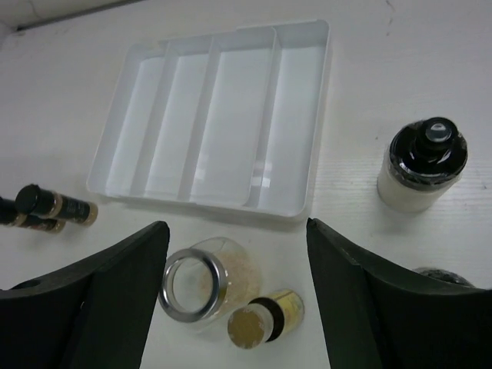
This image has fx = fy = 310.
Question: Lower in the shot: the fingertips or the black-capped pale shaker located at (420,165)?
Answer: The fingertips are lower in the shot.

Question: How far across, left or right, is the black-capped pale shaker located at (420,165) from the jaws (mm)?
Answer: About 147mm right, I think.

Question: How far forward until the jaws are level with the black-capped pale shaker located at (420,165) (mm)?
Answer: Still 90mm.

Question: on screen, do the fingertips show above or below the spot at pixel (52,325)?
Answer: The fingertips appear above the spot at pixel (52,325) in the camera image.

